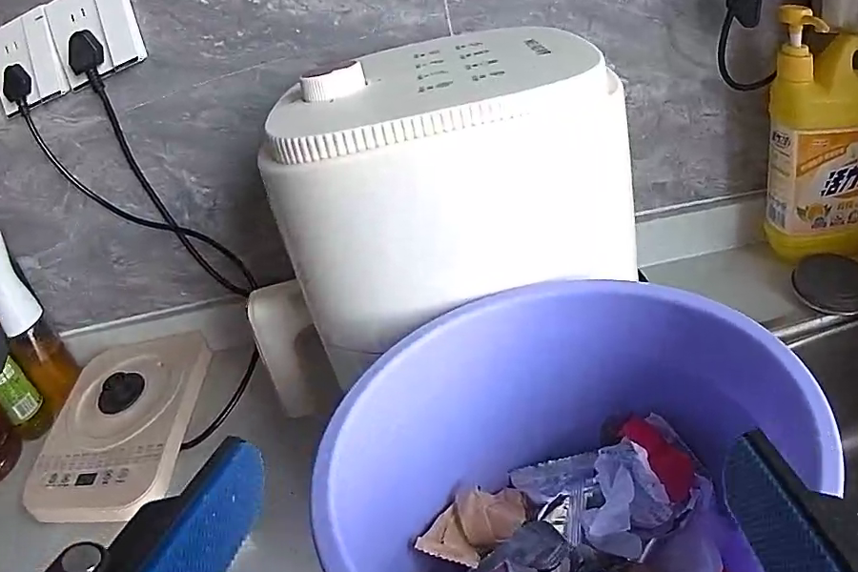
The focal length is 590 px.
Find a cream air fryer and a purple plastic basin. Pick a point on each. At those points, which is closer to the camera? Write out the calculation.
Cream air fryer: at (430, 177), depth ≈ 25.7 cm
Purple plastic basin: at (515, 379), depth ≈ 29.2 cm
Compare the depths: 25.7 < 29.2
Closer to the camera: cream air fryer
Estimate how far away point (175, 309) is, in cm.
55.3
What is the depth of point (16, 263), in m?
0.487
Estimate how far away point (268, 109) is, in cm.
46.3
